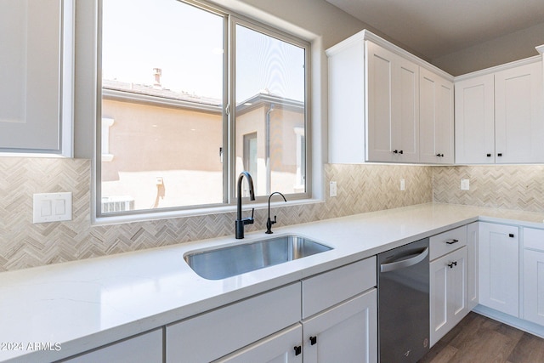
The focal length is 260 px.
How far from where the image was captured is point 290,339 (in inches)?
38.2

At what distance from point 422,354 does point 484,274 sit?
42.6 inches

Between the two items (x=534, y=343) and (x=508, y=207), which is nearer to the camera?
(x=534, y=343)

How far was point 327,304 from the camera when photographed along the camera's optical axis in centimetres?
111

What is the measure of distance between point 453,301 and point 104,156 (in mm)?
2498

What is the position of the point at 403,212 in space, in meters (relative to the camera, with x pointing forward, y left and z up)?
(2.44, -1.25, -0.29)

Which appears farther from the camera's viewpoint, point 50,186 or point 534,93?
point 534,93

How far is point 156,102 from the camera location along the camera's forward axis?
1.47 m

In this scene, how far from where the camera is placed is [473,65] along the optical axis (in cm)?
279

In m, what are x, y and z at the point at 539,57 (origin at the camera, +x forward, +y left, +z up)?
(2.11, -2.20, 1.02)

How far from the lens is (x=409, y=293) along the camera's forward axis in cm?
149

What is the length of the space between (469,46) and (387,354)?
3.20 meters

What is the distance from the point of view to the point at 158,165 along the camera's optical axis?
4.86 feet

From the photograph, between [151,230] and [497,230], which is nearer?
[151,230]

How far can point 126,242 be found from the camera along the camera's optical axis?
1.24 metres

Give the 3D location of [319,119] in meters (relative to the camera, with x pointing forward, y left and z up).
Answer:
(2.03, -0.37, 0.49)

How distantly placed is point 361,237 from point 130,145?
4.55 feet

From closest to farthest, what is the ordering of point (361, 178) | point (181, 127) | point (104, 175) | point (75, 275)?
point (75, 275), point (104, 175), point (181, 127), point (361, 178)

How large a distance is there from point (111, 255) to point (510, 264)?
2.80m

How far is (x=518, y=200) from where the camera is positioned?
2486 mm

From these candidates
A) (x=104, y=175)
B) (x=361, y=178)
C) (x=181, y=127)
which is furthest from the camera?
(x=361, y=178)

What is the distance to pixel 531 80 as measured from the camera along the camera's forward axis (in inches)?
86.0

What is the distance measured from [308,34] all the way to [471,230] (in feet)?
6.79
